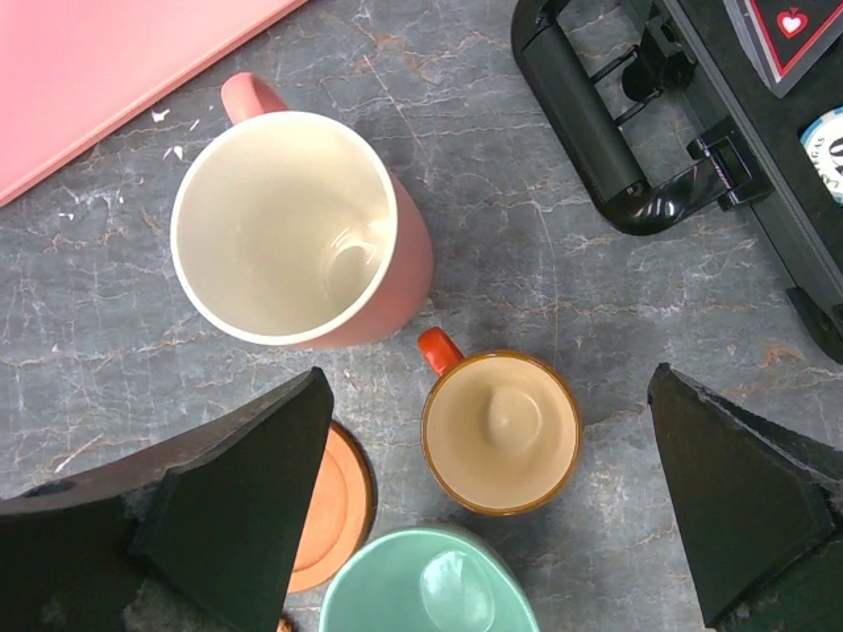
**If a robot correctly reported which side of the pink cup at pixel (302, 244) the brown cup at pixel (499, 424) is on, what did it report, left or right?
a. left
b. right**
b.

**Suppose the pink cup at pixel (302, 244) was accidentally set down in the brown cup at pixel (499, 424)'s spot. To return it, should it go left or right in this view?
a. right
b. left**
b.

